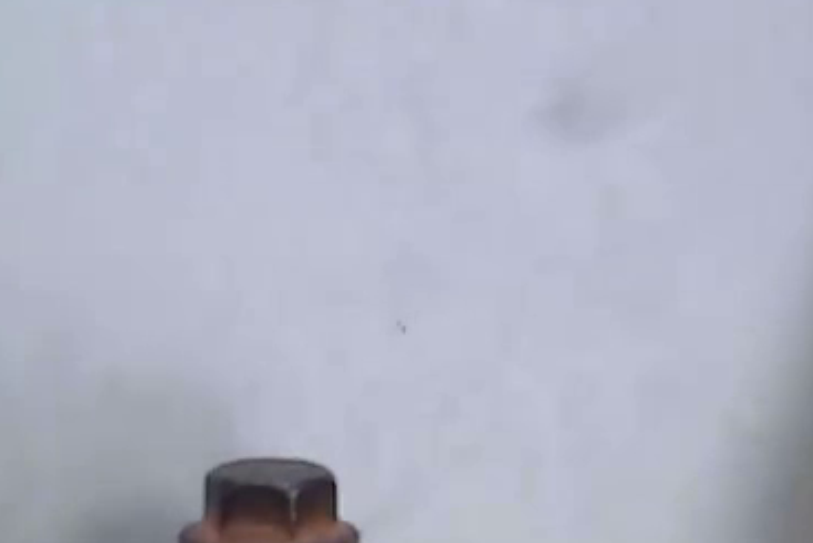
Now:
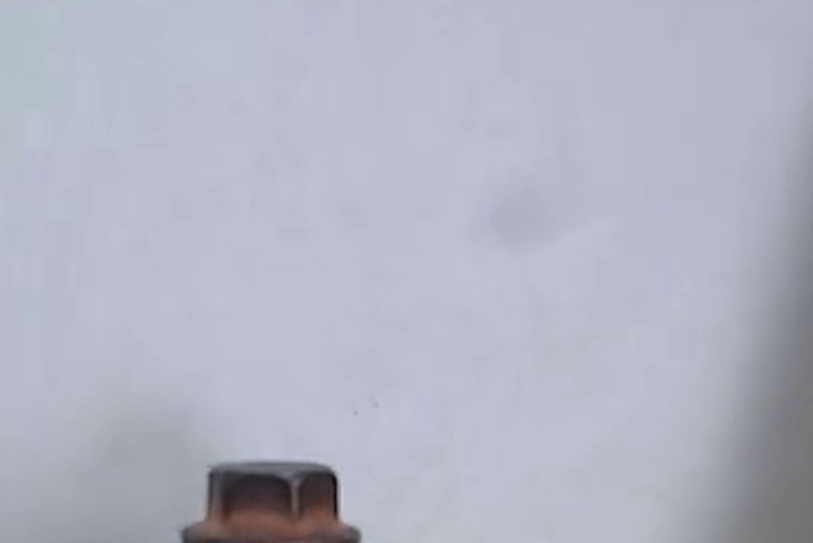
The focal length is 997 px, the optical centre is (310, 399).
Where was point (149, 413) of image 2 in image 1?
[177, 329]
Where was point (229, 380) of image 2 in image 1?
[261, 292]
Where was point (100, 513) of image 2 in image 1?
[126, 435]
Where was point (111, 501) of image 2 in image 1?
[137, 423]
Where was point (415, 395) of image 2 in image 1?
[459, 310]
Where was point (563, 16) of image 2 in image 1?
out of view
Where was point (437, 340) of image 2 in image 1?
[486, 248]
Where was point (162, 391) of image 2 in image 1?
[191, 304]
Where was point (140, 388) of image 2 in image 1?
[167, 302]
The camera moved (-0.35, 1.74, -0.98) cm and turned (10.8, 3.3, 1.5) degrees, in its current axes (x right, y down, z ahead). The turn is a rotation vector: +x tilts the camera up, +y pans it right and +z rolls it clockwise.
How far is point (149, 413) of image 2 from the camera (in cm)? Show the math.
In image 1: (177, 329)
Lens distortion: small
Without the rotation = (177, 329) rotated by (-10.8, -3.3, -1.5) degrees = (118, 522)
Disparity in y = 522 - 413 = 109 px
Pixels from centre = 522 - 399 = 123 px
Depth = (focal length × move down - pixels from centre × move ahead) / disparity = (997 × 1.74 - 123 × (-0.98)) / 109 = (1734.78 - (-120.54)) / 109 = 1855.32 / 109 = 17.0 cm
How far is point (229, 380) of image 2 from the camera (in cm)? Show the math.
In image 1: (261, 292)
Lens distortion: small
Without the rotation = (261, 292) rotated by (-10.8, -3.3, -1.5) degrees = (203, 483)
Disparity in y = 483 - 380 = 103 px
Pixels from centre = 483 - 399 = 84 px
Depth = (focal length × move down - pixels from centre × move ahead) / disparity = (997 × 1.74 - 84 × (-0.98)) / 103 = (1734.78 - (-82.32)) / 103 = 1817.1 / 103 = 17.6 cm
